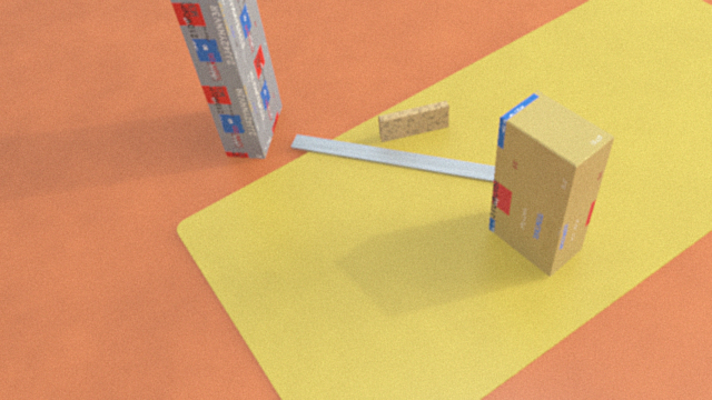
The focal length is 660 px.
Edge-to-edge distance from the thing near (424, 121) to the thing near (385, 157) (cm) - 0.8cm
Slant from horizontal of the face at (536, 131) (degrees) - 1°
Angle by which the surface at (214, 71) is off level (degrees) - 90°
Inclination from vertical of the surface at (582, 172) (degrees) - 0°
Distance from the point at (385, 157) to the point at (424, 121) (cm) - 4.3cm
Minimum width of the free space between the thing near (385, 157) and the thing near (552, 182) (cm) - 1.6cm
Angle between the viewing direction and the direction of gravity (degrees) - 40°
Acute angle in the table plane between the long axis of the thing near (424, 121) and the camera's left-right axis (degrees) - 13°
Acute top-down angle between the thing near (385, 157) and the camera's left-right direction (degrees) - 17°
